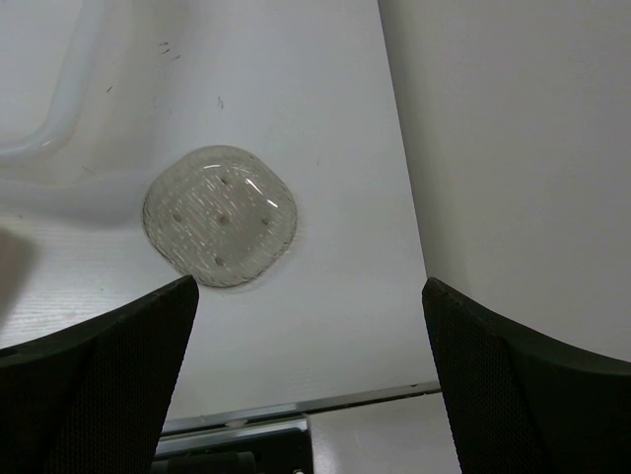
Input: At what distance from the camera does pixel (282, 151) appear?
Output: In this image, the depth of pixel (282, 151) is roughly 44.8 centimeters.
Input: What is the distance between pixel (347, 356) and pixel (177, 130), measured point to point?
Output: In the real scene, pixel (347, 356) and pixel (177, 130) are separated by 30.3 centimeters, point to point.
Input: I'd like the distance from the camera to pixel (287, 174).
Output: The distance between the lens and pixel (287, 174) is 44.2 centimeters.
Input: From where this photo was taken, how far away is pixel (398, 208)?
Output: The photo places pixel (398, 208) at a depth of 47.0 centimeters.
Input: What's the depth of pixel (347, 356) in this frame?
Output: From where the picture was taken, pixel (347, 356) is about 40.6 centimeters away.
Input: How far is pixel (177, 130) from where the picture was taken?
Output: From the lens, pixel (177, 130) is about 42.0 centimeters away.
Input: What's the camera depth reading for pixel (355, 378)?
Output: Seen from the camera, pixel (355, 378) lies at a depth of 40.2 centimeters.
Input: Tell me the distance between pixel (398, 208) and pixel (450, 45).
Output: The segment joining pixel (398, 208) and pixel (450, 45) has a length of 20.8 centimeters.
